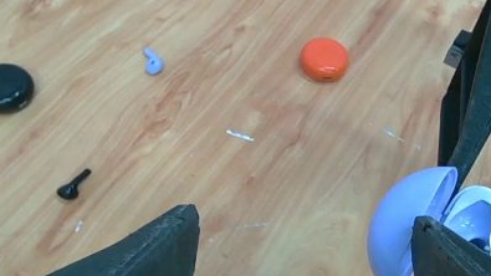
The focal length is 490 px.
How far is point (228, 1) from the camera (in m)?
0.536
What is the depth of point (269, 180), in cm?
43.0
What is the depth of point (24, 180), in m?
0.399
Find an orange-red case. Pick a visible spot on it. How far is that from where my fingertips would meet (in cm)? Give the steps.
Where the fingertips would meet: pixel (301, 221), depth ≈ 14.9 cm
Orange-red case: pixel (325, 59), depth ≈ 48.7 cm
Ahead = object depth - fingertip depth = 48.7 - 14.9 = 33.8 cm
Right of the fingertips ≈ 2.2 cm
Down from the fingertips ≈ -12.1 cm
Distance = √(ahead² + right² + down²) = √(33.8² + 2.2² + (-12.1)²) = 36.0 cm
